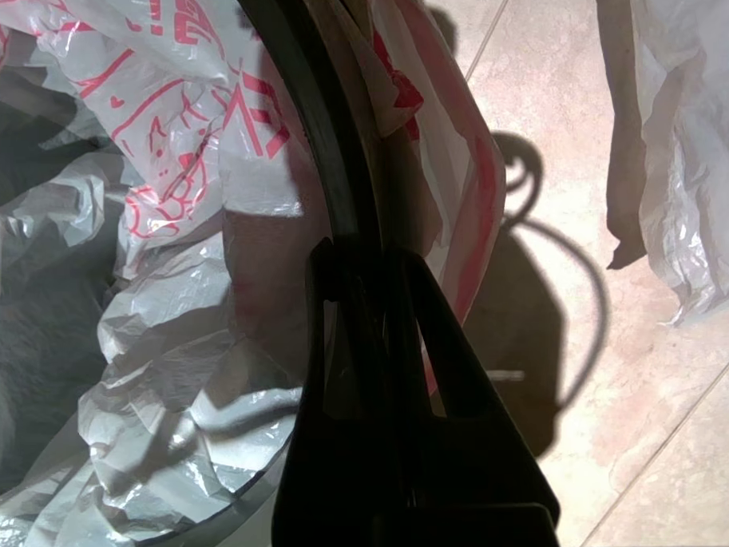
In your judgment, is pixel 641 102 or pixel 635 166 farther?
pixel 635 166

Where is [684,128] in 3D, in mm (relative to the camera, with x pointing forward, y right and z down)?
(291, 175, -80)

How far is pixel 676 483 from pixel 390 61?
517 mm

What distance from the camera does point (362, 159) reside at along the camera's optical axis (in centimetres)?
10.1

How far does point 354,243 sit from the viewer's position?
10.6 centimetres

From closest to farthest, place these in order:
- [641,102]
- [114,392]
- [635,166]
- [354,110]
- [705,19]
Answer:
[354,110], [114,392], [705,19], [641,102], [635,166]

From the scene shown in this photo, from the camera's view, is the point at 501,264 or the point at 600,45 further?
the point at 501,264

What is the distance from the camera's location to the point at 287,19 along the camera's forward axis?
0.091 m

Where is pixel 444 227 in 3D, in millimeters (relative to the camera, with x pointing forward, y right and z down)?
(121, 18, -11)

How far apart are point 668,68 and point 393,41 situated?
0.823 feet

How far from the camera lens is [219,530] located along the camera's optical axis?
14.8 centimetres

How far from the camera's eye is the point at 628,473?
47.6 cm

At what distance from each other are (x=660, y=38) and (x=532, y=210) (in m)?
0.143

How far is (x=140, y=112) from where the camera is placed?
0.196m

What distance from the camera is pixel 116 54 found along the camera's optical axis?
0.575 feet

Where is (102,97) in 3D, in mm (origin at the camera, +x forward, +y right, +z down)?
(185, -98, -66)

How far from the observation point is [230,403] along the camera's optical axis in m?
0.138

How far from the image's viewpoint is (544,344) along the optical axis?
44.0cm

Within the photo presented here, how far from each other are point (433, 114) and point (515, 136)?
0.295m

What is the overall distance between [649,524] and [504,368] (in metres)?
0.219

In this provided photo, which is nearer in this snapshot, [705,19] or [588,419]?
[705,19]

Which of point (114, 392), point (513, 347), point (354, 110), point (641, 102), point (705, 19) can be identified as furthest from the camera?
point (513, 347)

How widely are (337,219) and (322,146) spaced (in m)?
0.015
